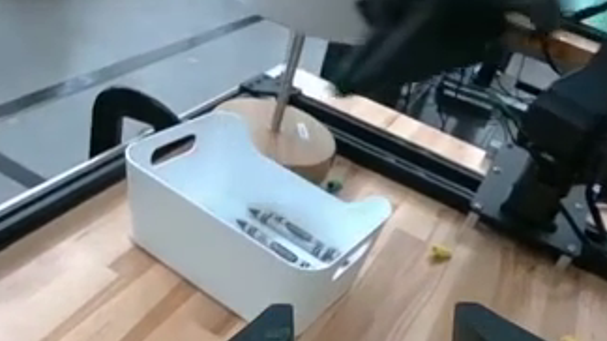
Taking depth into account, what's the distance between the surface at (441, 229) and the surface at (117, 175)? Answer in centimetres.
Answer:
The Euclidean distance from the surface at (441, 229) to the surface at (117, 175) measures 33.8 centimetres.
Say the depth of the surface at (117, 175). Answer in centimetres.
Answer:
The distance from the camera to the surface at (117, 175) is 58.5 centimetres.
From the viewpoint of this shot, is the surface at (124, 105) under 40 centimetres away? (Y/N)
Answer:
N.
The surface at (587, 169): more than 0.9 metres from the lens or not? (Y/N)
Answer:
N.
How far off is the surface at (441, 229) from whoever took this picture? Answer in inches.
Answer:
From the viewpoint of this photo, the surface at (441, 229) is 25.7 inches away.
